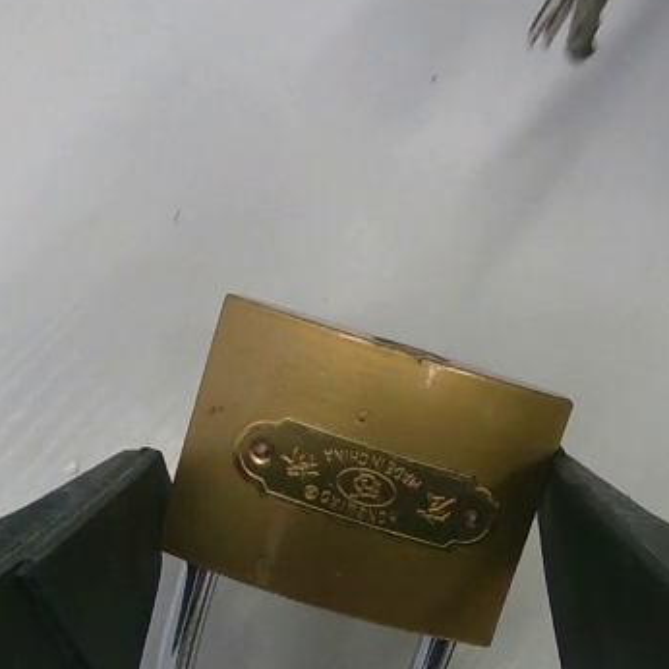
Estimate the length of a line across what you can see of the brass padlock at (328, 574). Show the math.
True span ~ 6.3 cm
Edges: (164, 521), (493, 629)
Span in the image = sqrt((493 - 164)**2 + (629 - 521)**2) = 346 px
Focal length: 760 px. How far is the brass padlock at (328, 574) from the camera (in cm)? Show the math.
Depth = focal length * true span / span in the image = 760 * 6.3 / 346 = 13.8 cm
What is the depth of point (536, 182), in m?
0.228
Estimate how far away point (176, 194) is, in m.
0.208
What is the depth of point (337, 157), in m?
0.219
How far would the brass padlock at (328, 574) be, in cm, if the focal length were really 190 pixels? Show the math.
Depth = focal length * true span / span in the image = 190 * 6.3 / 346 = 3.5 cm
